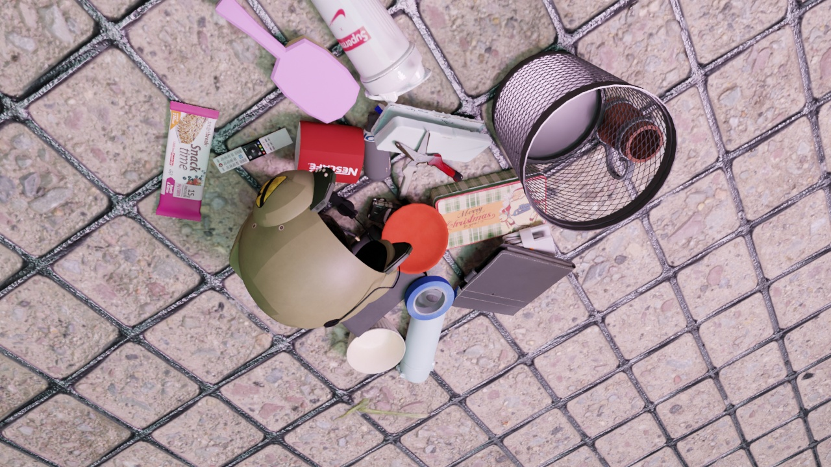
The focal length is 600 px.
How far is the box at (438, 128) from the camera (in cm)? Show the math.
Edges: (374, 123), (489, 145)
True size across the view ≈ 18.5 cm
Size in the image = √((489 - 374)² + (145 - 123)²) = 117 px
Depth = focal length × true size / size in the image = 600 × 18.5 / 117 = 94.9 cm
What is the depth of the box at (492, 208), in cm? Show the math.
Edges: (447, 245), (542, 219)
True size across the view ≈ 17.6 cm
Size in the image = √((542 - 447)² + (245 - 219)²) = 98 px
Depth = focal length × true size / size in the image = 600 × 17.6 / 98 = 107.8 cm
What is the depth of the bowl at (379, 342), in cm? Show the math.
Edges: (348, 364), (402, 336)
True size across the view ≈ 11.9 cm
Size in the image = √((402 - 348)² + (364 - 336)²) = 61 px
Depth = focal length × true size / size in the image = 600 × 11.9 / 61 = 117.0 cm
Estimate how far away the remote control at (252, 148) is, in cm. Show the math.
Edges: (216, 166), (289, 135)
True size across the view ≈ 12.5 cm
Size in the image = √((289 - 216)² + (166 - 135)²) = 79 px
Depth = focal length × true size / size in the image = 600 × 12.5 / 79 = 94.9 cm
